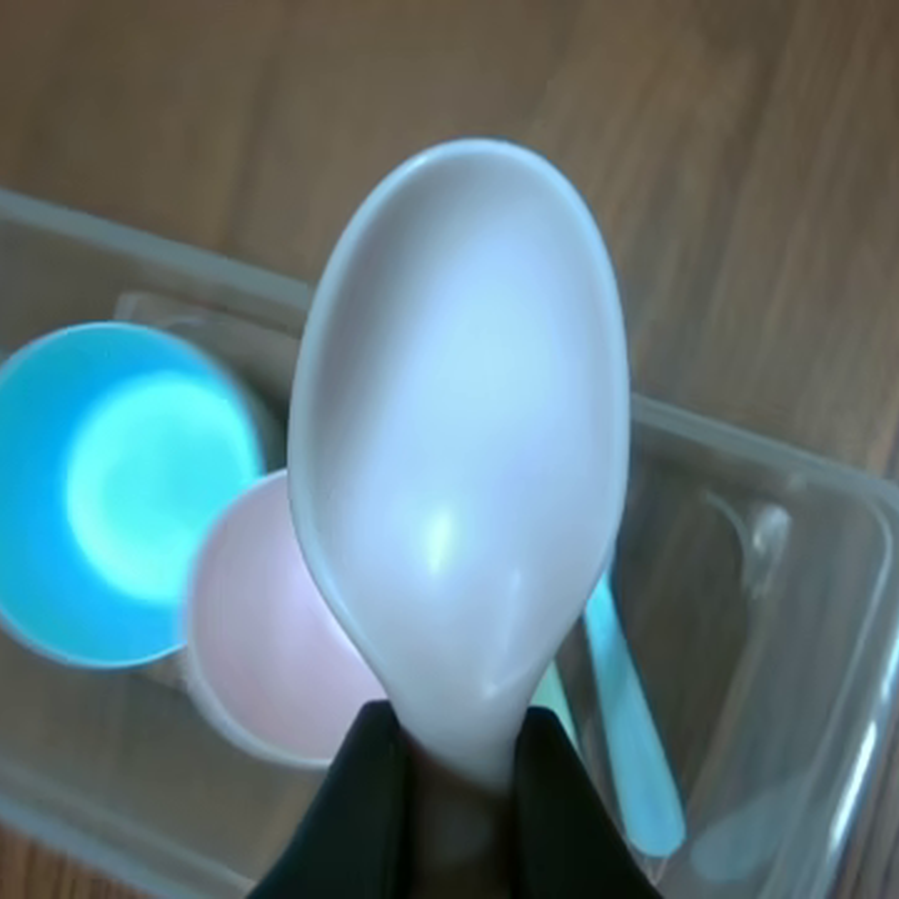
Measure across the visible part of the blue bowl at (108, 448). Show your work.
Physical span ~ 12.2 cm
Opposite edges: (21, 641), (168, 334)
Span in pixels = sqrt((168 - 21)**2 + (641 - 334)**2) = 340 px
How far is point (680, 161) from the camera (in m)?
0.310
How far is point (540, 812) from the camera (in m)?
0.068
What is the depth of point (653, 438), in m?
0.312
